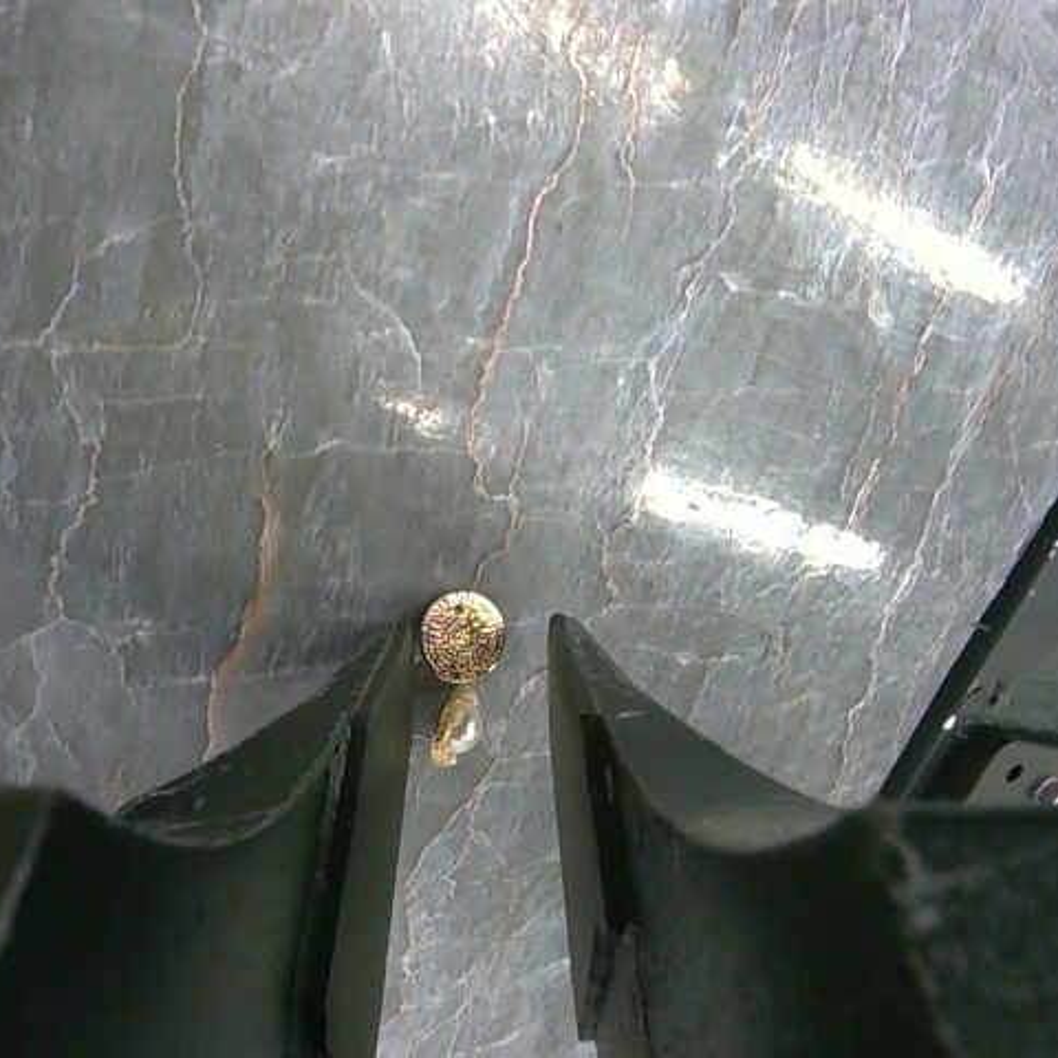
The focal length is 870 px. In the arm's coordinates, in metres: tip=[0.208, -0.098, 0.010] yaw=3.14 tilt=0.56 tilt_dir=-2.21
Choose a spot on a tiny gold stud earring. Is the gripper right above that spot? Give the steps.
Tiny gold stud earring: pixel (461, 629)
Going straight down, the gripper lands at: (469, 628)
Offset right in the picture ≈ -0.001 m
Offset up in the picture ≈ 0.000 m
Picture right, in the arm's axes = (cos(yaw), sin(yaw)) = (cos(3.14), sin(3.14)) = (-1.000, 0.002)
Picture up, in the arm's axes = (-sin(yaw), cos(yaw)) = (-0.002, -1.000)
Move = offset right × picture right + offset up × picture up = -0.001 × (-1.000, 0.002) + 0.000 × (-0.002, -1.000) = (0.001, 0.000) m
Goal = tip + move = (0.208, -0.098) + (0.001, 0.000) = (0.209, -0.098) m
Length of the move = √(0.001² + 0.000²) = 0.001 m
Lined up (within 0.02 m)? 0.001 < 0.02, so yes
